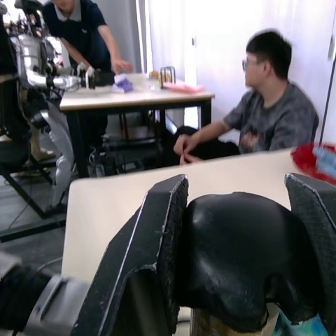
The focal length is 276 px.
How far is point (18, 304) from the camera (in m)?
0.272
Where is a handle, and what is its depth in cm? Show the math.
Position in the image: (241, 255)
Edge pixels: (178, 262), (316, 262)
Size in the image = 316 - 178 = 138 px
Actual size ≈ 3.6 cm
Distance = focal length * actual size / size in the image = 276 * 3.6 / 138 = 7.2 cm
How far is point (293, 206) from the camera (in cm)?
9.1
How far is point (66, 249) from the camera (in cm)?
49.5
